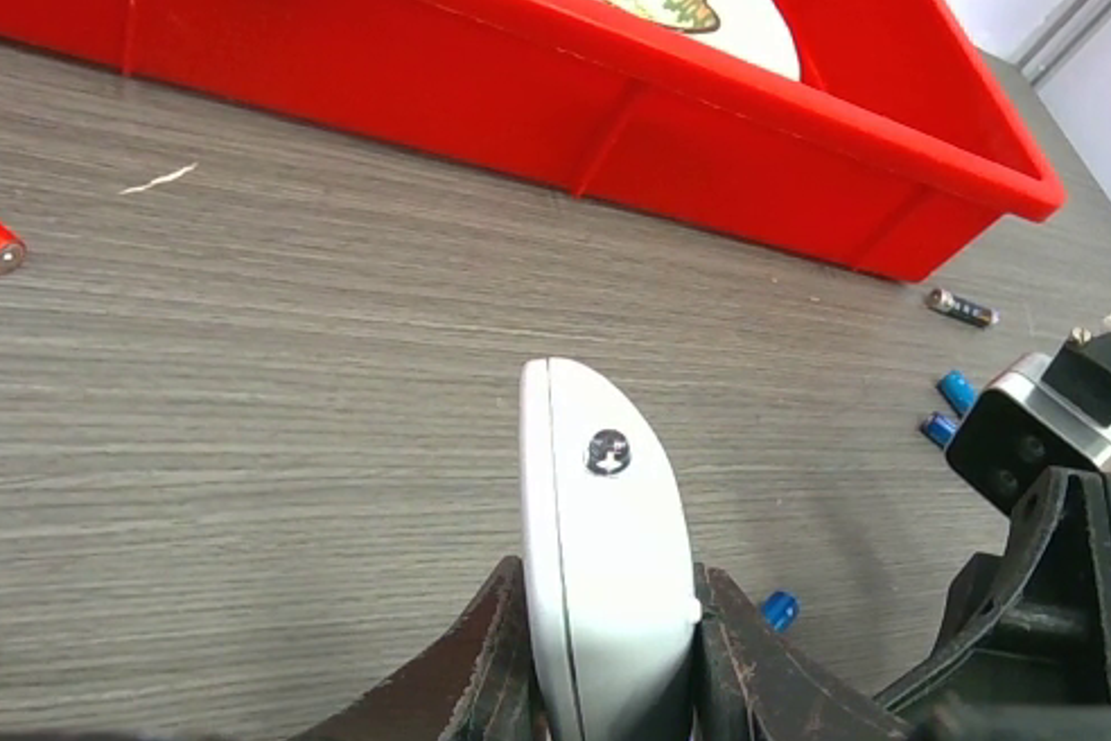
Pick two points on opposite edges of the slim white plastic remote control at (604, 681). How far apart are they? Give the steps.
Actual size ≈ 1.8 cm
Endpoints: (539, 689), (692, 672)
Size in the image = √((692 - 539)² + (689 - 672)²) = 154 px
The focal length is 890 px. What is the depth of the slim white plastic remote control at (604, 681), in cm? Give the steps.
Depth = focal length × actual size / size in the image = 890 × 1.8 / 154 = 10.4 cm
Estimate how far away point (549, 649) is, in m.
0.099
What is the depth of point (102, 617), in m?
0.181
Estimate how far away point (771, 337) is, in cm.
35.5
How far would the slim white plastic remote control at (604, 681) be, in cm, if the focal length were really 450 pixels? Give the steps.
Depth = focal length × actual size / size in the image = 450 × 1.8 / 154 = 5.3 cm
